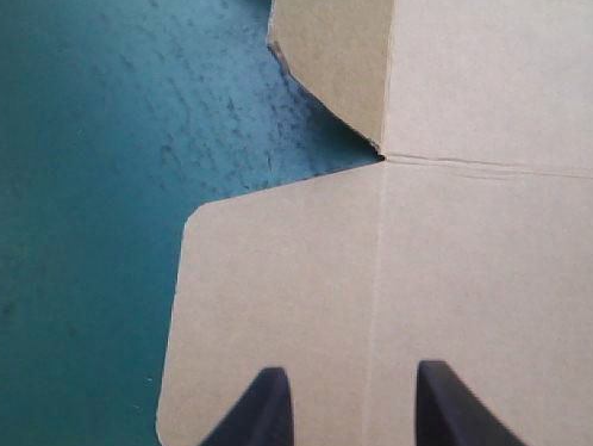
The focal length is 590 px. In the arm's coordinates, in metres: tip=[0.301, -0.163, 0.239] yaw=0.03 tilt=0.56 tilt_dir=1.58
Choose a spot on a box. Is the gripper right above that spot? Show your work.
Box: pixel (543, 296)
Spot straight below the gripper: (349, 385)
Error right in the image ≈ 0.096 m
Error up in the image ≈ 0.040 m
Image right, in the arm's axes = (cos(yaw), sin(yaw)) = (cos(0.03), sin(0.03)) = (1.000, 0.030)
Image up, in the arm's axes = (-sin(yaw), cos(yaw)) = (-0.030, 1.000)
Move = error right * image right + error up * image up = 0.096 * (1.000, 0.030) + 0.040 * (-0.030, 1.000) = (0.095, 0.043) m
Goal = tip + move = (0.301, -0.163) + (0.095, 0.043) = (0.396, -0.120) m
Length of the move = sqrt(0.095^2 + 0.043^2) = 0.104 m
Lined up (within 0.02 m)? 0.104 >= 0.02, so no
